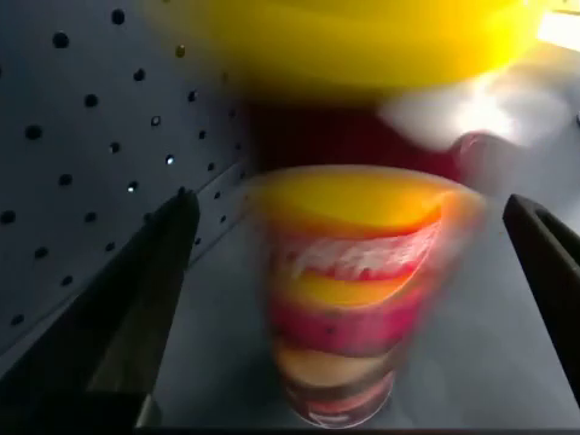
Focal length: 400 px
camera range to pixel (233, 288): 27.6 cm
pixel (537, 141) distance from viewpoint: 35.8 cm
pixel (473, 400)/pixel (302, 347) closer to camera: Pixel (302, 347)
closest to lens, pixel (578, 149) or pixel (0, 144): Pixel (0, 144)
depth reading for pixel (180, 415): 22.5 cm
